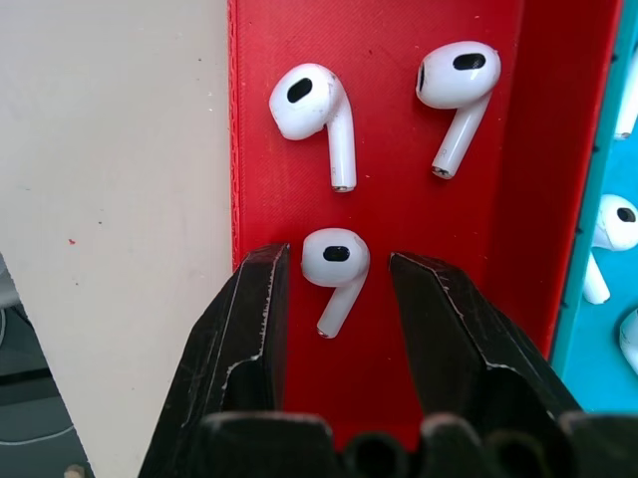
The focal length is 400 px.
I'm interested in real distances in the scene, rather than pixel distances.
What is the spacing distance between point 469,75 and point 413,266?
0.046 meters

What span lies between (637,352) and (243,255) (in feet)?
0.389

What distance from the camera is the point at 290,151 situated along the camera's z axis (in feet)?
0.332

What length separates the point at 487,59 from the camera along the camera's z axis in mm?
86

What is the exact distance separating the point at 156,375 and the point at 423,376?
0.261 feet

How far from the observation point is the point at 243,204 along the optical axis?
10.5cm

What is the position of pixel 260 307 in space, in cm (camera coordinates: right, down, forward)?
(-1.0, 1.2, 7.1)

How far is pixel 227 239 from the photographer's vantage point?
109 millimetres

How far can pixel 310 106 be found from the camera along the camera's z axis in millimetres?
87

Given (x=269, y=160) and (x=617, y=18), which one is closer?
(x=617, y=18)

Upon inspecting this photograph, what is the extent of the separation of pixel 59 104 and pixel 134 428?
9.8cm

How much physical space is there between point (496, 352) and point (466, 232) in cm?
4.8

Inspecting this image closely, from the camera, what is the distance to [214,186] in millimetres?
106

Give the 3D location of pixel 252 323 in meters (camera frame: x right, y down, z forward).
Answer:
(-0.010, 0.014, 0.067)

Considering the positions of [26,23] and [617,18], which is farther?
[26,23]

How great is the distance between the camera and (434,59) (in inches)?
3.57

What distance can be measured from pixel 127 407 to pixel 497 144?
13.2 cm

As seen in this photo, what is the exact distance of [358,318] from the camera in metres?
0.112

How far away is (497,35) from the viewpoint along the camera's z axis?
9.5 centimetres

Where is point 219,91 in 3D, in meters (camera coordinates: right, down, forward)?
(-0.024, -0.038, 0.100)
